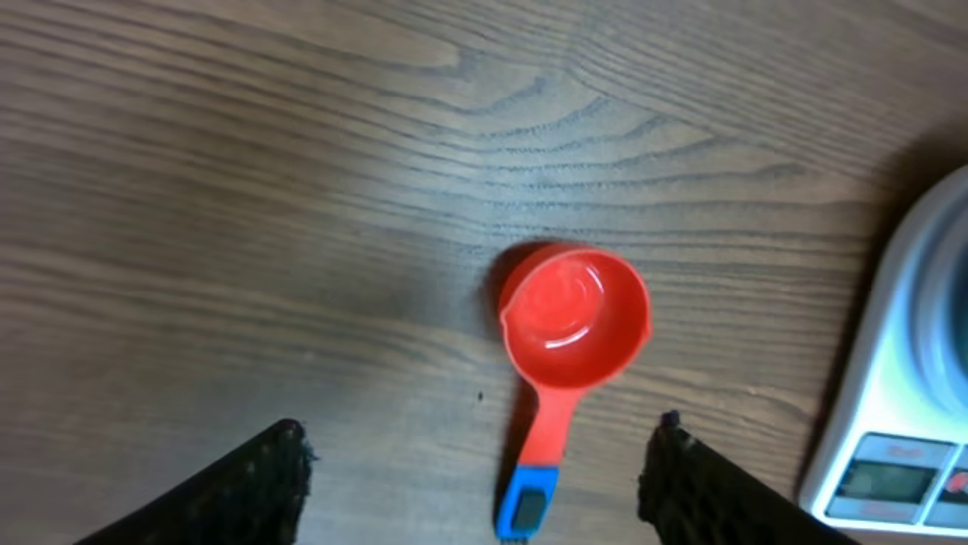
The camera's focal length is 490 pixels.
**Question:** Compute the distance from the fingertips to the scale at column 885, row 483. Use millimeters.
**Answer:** 296 mm.

